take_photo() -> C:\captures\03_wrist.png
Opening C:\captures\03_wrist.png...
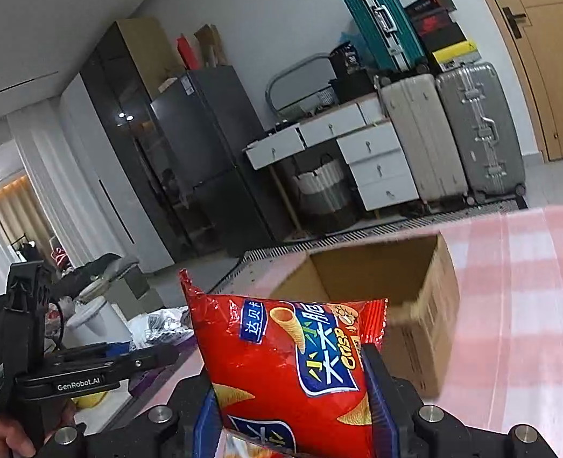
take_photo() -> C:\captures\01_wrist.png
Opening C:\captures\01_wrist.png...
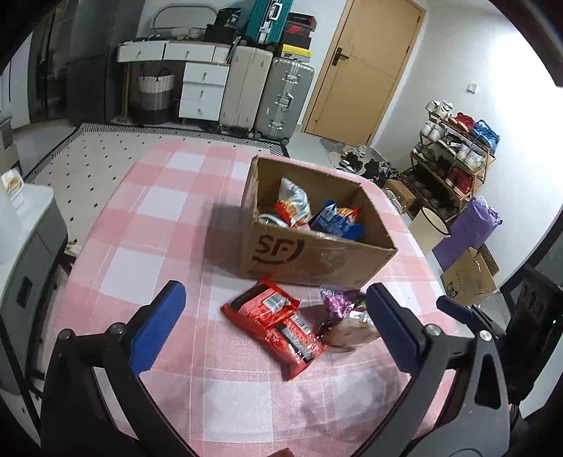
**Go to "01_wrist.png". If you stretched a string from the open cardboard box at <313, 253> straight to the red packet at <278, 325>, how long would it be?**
11.5 cm

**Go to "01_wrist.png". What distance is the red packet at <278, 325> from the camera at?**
27.4 cm

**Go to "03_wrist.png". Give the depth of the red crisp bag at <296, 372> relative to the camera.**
9.8 cm

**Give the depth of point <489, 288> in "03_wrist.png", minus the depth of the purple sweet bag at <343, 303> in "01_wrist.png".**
10.2 cm

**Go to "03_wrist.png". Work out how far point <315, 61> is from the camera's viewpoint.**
245.2 cm

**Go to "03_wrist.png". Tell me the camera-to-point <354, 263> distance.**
48.4 cm

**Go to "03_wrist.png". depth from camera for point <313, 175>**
245.3 cm

